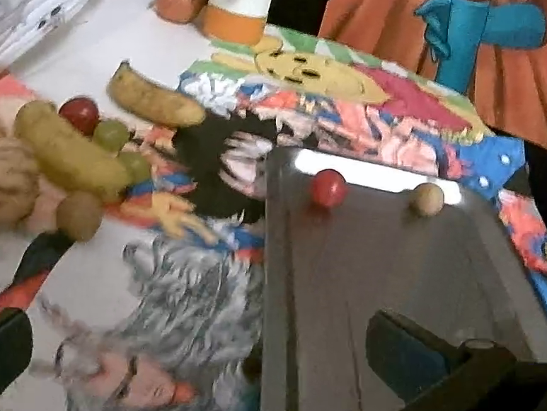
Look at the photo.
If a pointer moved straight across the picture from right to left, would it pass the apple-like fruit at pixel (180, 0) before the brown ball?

yes

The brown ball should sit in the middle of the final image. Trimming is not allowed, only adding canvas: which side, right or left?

left

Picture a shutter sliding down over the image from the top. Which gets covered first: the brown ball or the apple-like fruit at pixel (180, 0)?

the apple-like fruit

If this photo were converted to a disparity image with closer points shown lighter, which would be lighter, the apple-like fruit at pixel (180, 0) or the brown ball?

the brown ball

